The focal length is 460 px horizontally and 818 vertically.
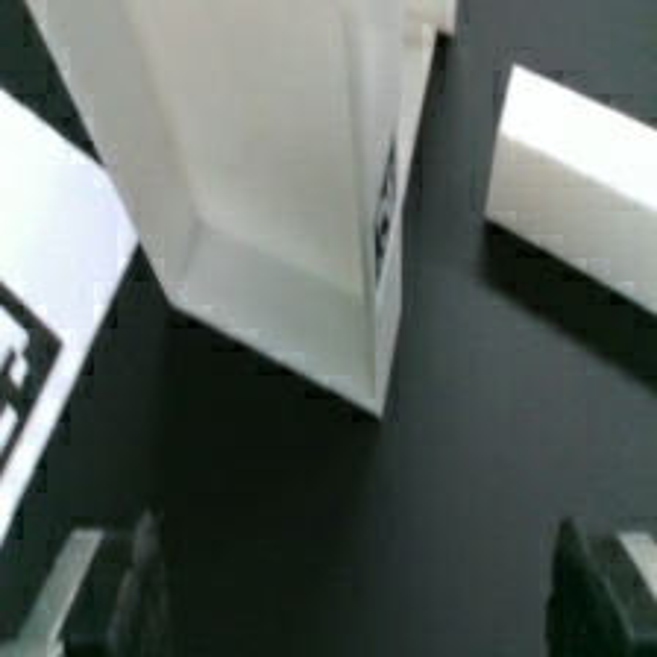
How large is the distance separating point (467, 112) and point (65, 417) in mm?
195

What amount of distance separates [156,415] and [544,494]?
0.152m

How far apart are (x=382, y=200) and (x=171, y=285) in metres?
0.112

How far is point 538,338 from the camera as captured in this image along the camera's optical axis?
183 millimetres

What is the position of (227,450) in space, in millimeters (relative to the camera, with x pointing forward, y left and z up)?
(186, 43, -29)

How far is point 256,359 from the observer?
19.6 cm

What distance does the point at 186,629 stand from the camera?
0.554 ft

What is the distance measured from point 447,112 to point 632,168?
0.080 meters

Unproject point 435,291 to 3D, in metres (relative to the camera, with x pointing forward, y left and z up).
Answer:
(0.194, -0.043, 0.007)

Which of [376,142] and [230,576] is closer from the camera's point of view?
[376,142]

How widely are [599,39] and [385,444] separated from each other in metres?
0.154

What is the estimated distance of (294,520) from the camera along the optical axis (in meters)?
0.175

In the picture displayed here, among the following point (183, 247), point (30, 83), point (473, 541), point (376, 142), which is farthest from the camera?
point (30, 83)

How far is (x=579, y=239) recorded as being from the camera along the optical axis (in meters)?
0.182

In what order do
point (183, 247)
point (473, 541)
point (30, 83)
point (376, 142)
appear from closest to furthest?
point (376, 142)
point (473, 541)
point (183, 247)
point (30, 83)

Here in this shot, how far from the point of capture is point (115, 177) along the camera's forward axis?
16.8 cm

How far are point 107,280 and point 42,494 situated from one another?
0.193 ft

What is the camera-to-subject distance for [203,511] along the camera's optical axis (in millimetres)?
180

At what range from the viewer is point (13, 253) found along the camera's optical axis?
0.750ft

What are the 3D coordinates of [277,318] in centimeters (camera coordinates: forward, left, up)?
(19.8, 2.4, 0.1)

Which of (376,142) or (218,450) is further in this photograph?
(218,450)

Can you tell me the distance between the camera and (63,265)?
0.729 feet
